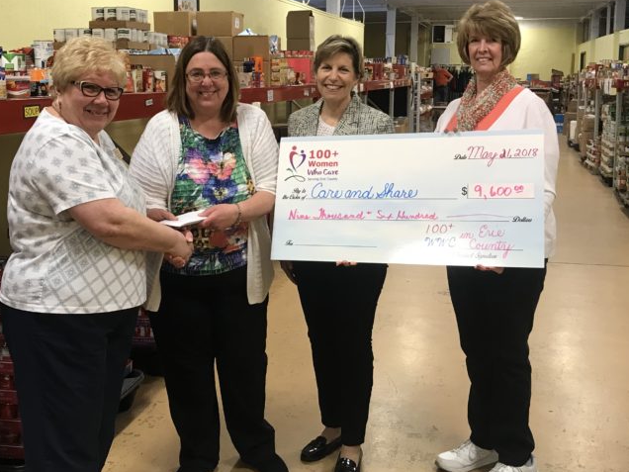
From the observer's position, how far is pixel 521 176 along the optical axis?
2252mm

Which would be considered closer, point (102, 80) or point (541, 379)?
point (102, 80)

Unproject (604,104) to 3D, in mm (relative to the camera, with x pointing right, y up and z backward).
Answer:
(4680, 2135, -11908)

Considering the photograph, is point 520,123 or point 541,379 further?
point 541,379

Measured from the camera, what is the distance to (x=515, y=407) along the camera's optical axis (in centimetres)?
255

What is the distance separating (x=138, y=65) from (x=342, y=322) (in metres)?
1.67

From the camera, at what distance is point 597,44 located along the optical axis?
1994cm

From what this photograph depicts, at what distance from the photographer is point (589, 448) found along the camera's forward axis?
10.0 feet

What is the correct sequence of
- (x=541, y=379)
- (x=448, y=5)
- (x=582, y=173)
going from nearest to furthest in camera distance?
(x=541, y=379) → (x=582, y=173) → (x=448, y=5)

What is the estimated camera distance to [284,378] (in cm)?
367

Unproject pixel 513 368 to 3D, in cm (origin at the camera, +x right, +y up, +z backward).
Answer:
(66, -44, -250)

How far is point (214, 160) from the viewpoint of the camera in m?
2.33

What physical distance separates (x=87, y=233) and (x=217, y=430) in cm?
110

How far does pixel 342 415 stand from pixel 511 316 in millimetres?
744

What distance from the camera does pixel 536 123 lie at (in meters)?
2.29

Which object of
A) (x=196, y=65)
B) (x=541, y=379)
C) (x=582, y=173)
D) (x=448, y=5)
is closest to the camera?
(x=196, y=65)

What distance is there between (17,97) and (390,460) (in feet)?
6.37

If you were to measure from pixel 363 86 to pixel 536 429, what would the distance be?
185 inches

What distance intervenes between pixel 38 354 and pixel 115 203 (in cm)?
46

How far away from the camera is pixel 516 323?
7.99 feet

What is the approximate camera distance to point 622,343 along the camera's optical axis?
4.24 metres

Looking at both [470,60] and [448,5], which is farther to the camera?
[448,5]

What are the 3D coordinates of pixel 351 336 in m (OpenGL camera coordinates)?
(0.13, -0.35, -2.59)
